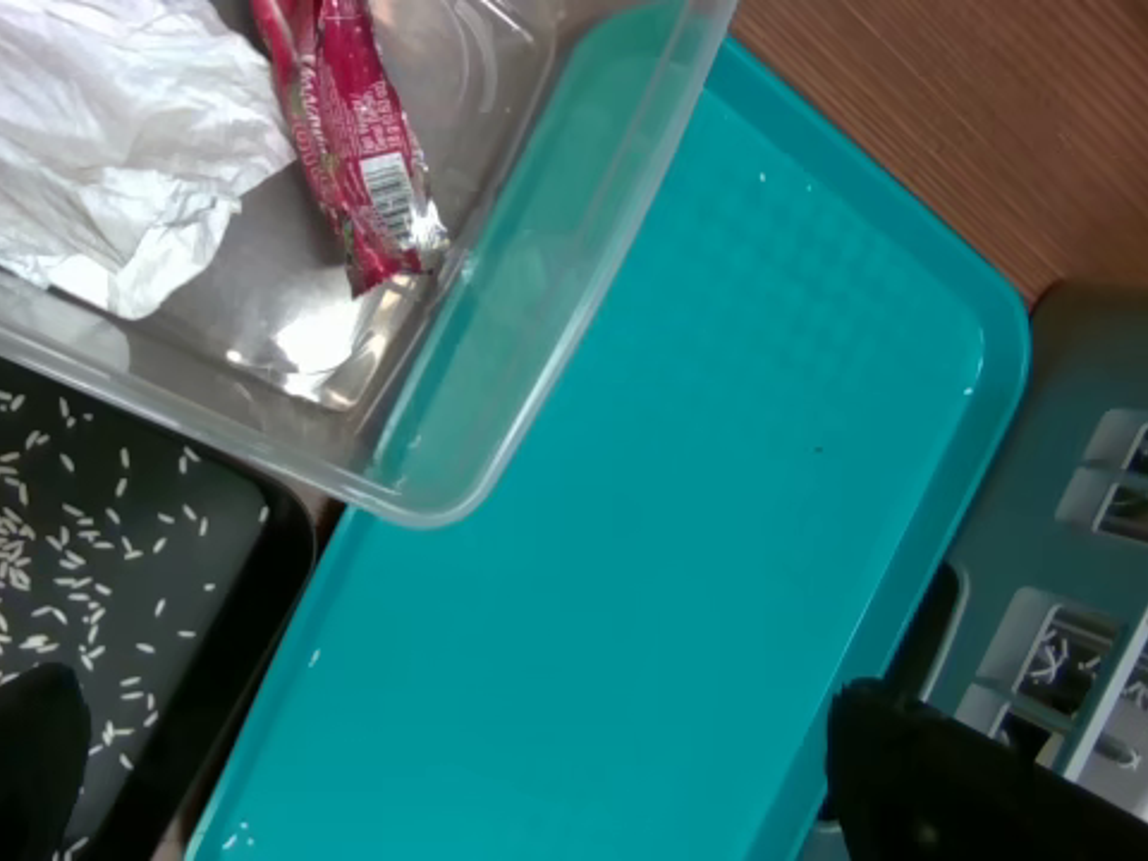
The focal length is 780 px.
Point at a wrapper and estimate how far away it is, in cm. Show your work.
Position in the image: (345, 120)
Endpoints: (296, 151), (402, 113)
Span in the image = √((402 − 296)² + (151 − 113)²) = 113 px
Physical span ≈ 3.6 cm
Distance = focal length × physical span / span in the image = 780 × 3.6 / 113 = 24.8 cm
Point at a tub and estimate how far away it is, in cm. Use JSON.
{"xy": [484, 407], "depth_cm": 21.4}
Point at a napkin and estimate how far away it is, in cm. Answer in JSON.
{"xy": [5, 120], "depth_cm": 19.4}
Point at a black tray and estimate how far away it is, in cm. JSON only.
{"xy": [209, 551], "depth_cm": 27.7}
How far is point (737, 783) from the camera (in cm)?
39.7
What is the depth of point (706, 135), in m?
0.322
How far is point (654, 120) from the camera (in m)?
0.206
